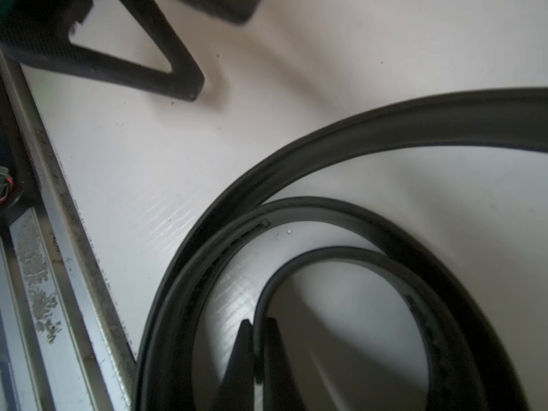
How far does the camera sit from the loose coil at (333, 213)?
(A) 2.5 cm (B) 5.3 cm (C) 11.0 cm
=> (C) 11.0 cm
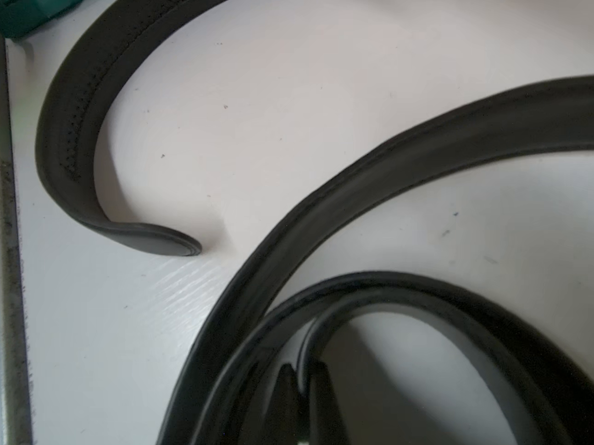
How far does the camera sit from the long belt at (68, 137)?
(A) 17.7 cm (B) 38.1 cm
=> (A) 17.7 cm
